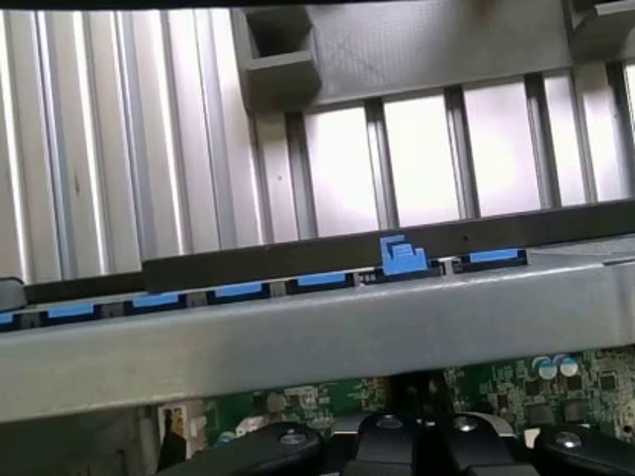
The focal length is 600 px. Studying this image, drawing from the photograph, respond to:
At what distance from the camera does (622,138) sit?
0.280 meters

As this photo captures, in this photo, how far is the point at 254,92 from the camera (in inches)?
11.11

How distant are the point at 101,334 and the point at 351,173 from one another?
18.6 cm

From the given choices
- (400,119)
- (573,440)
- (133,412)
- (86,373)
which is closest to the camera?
(573,440)

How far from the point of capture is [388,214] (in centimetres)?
29.0

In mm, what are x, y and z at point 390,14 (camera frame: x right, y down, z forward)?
(35, -109, 287)

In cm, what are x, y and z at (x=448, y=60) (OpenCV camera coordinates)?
(6.3, -8.7, 28.6)

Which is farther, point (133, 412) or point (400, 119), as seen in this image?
point (400, 119)

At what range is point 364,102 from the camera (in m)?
0.294

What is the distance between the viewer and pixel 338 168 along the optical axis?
29.4 cm

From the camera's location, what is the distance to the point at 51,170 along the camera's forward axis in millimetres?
308

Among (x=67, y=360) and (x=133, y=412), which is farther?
(x=133, y=412)

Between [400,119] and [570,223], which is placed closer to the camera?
[570,223]

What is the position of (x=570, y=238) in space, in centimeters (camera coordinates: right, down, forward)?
(11.4, 0.0, 26.2)

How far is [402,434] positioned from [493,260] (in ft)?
0.158

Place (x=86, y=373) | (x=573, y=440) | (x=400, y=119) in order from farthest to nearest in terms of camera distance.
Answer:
(x=400, y=119) → (x=86, y=373) → (x=573, y=440)

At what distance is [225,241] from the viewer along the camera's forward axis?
297 mm

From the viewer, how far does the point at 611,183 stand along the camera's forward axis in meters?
0.279

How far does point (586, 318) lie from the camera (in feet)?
0.375

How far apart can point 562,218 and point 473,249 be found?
0.139 ft

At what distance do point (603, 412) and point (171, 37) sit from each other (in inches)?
10.70

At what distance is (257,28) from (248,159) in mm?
64

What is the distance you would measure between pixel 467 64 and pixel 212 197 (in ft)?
0.460
